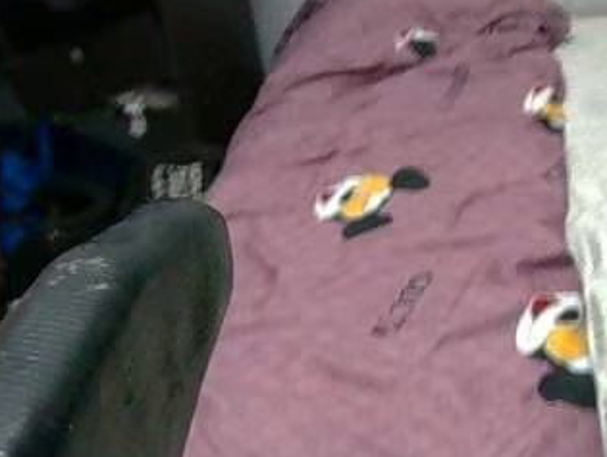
(1) Can you tell me which is farther away, the spot at pixel (103, 247) or the spot at pixel (303, 209)?
A) the spot at pixel (303, 209) B) the spot at pixel (103, 247)
Solution: A
(2) Which has the larger depth value, the blanket @ (386, 236) or the spot at pixel (507, 105)?
A) the spot at pixel (507, 105) B) the blanket @ (386, 236)
Solution: A
(3) how far is it the blanket @ (386, 236) to the spot at pixel (507, 105)
A) 50.4 cm B) 33.3 cm C) 76.4 cm
Solution: B
